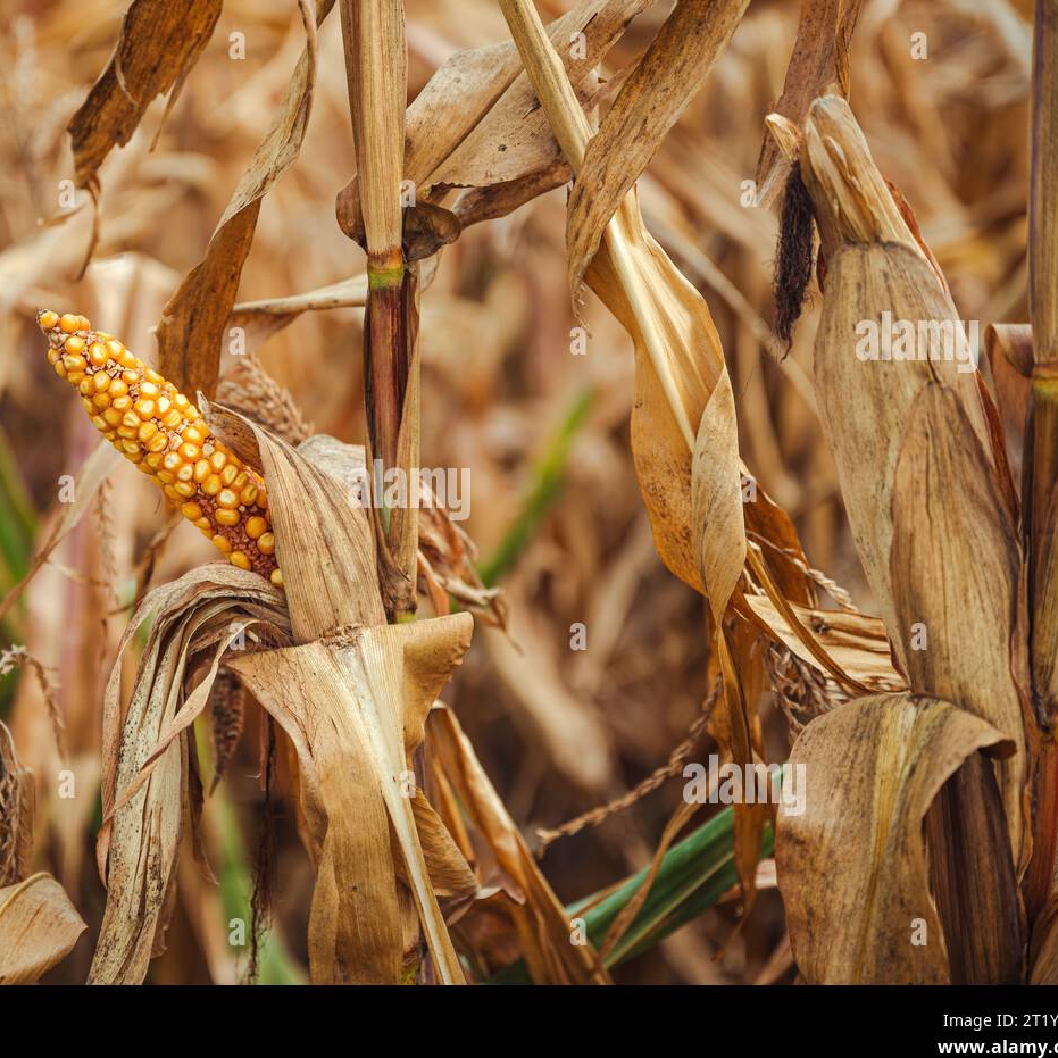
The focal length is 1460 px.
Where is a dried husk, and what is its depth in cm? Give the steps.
Location: (872, 840)
Edge pixels: (846, 982), (896, 694)
Apparent size = sqrt((896 - 846)**2 + (982 - 694)**2) = 292 px
True size ~ 12.2 cm
Distance from the camera = focal length * true size / apparent size = 1460 * 12.2 / 292 = 61.0 cm
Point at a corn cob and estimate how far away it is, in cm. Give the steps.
Location: (164, 439)
Edge pixels: (46, 309), (280, 581)
Apparent size = sqrt((280 - 46)**2 + (581 - 309)**2) = 359 px
True size ~ 15.1 cm
Distance from the camera = focal length * true size / apparent size = 1460 * 15.1 / 359 = 61.4 cm
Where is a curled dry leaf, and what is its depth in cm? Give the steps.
Location: (159, 752)
Edge pixels: (103, 983), (210, 564)
Apparent size = sqrt((210 - 103)**2 + (983 - 564)**2) = 432 px
True size ~ 18.8 cm
Distance from the camera = focal length * true size / apparent size = 1460 * 18.8 / 432 = 63.5 cm
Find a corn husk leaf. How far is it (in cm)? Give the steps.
Location: (960, 584)
Edge pixels: (921, 389), (1018, 855)
Apparent size = sqrt((1018 - 921)**2 + (855 - 389)**2) = 476 px
True size ~ 19.8 cm
Distance from the camera = focal length * true size / apparent size = 1460 * 19.8 / 476 = 60.7 cm
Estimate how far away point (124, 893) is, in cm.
62.9
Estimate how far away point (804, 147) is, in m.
0.626
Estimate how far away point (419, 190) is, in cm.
64.5
